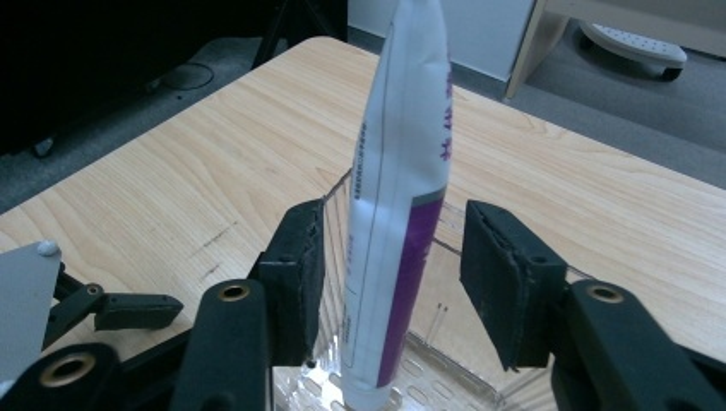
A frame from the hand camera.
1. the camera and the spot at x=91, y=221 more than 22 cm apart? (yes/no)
Yes.
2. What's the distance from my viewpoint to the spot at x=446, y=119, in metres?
I'd say 0.115 m.
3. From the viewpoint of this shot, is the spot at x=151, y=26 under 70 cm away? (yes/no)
No.
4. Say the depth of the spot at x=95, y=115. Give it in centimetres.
132.4 cm or so.
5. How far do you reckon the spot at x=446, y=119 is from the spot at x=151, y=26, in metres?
The distance is about 1.489 m.
